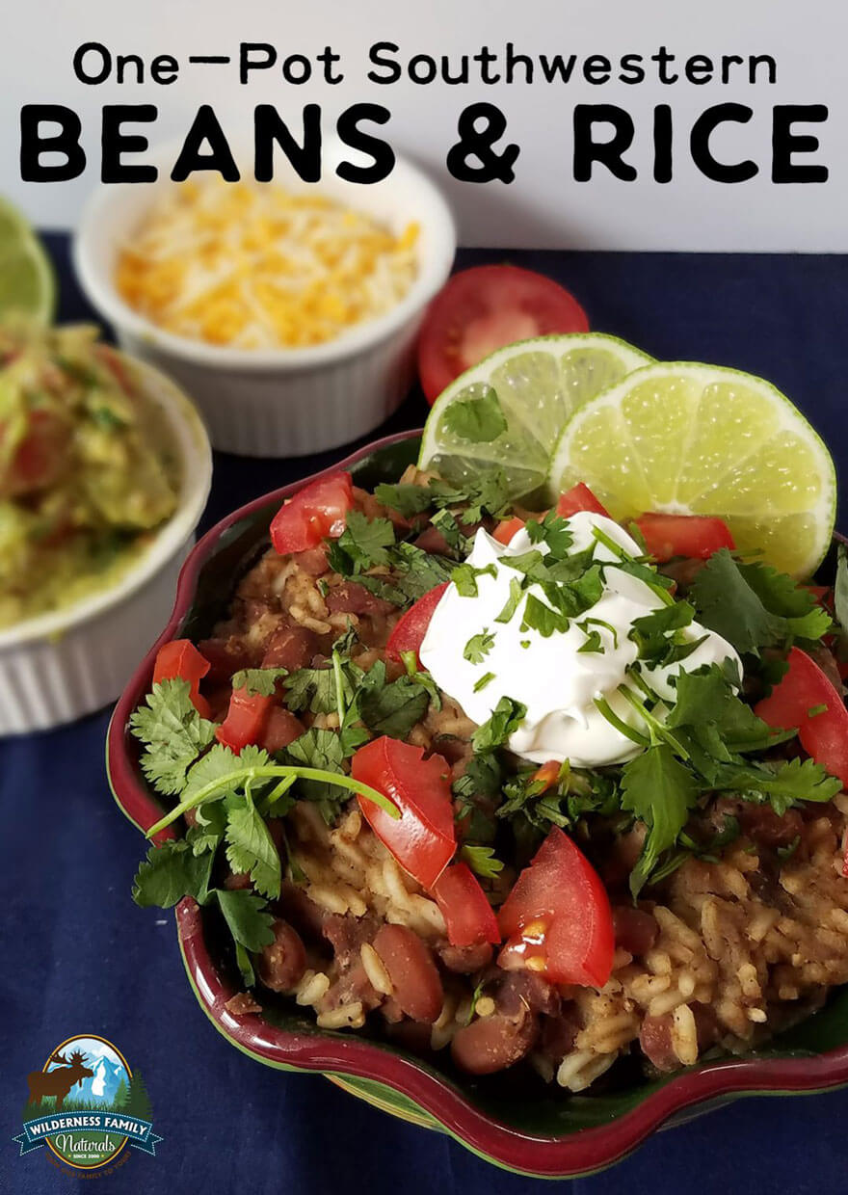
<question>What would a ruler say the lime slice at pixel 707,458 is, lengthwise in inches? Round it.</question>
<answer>2 inches</answer>
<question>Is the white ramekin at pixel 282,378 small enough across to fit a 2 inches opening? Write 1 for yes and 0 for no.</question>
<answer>0</answer>
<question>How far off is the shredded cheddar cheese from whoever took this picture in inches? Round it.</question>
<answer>12 inches</answer>
